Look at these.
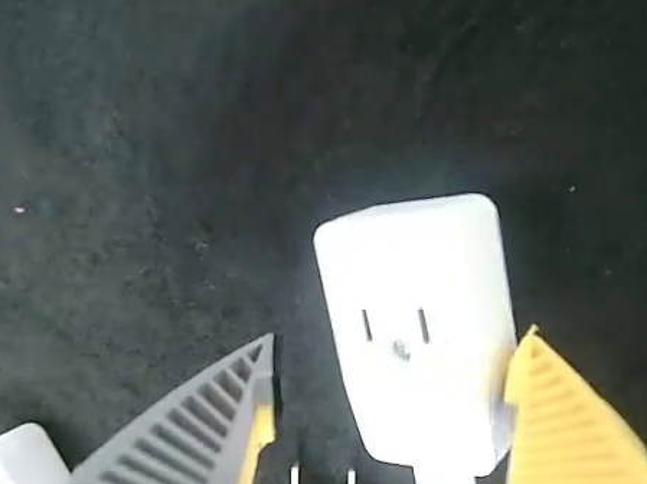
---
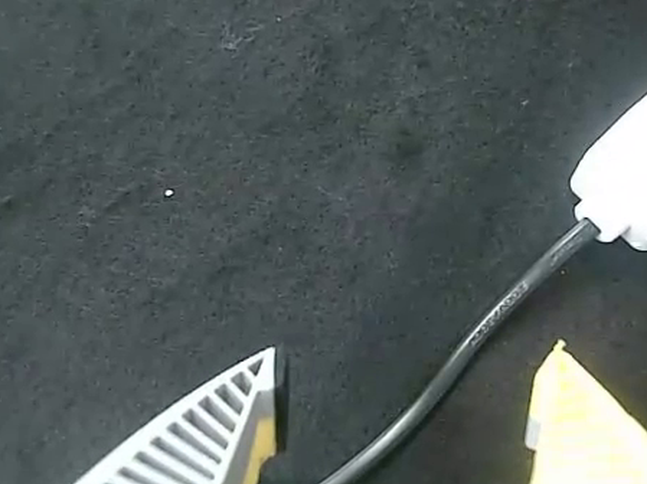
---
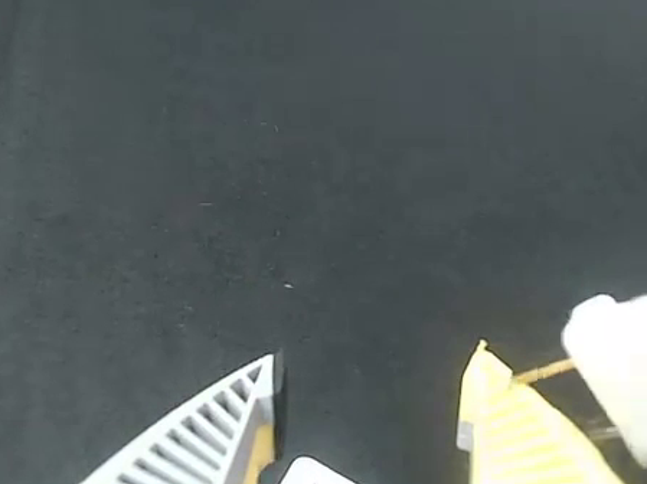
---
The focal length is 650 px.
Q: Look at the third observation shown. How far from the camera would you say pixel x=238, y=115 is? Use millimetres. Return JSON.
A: {"result_mm": 316}
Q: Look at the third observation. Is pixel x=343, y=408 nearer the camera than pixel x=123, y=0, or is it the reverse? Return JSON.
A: {"result": "pixel x=343, y=408"}
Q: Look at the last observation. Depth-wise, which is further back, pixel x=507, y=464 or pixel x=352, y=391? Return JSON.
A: {"result": "pixel x=352, y=391"}
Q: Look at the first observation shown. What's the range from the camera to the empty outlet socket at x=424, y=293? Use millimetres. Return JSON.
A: {"result_mm": 109}
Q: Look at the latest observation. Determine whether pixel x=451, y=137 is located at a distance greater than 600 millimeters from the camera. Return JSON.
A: {"result": false}
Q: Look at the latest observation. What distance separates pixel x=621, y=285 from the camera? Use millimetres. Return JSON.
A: {"result_mm": 274}
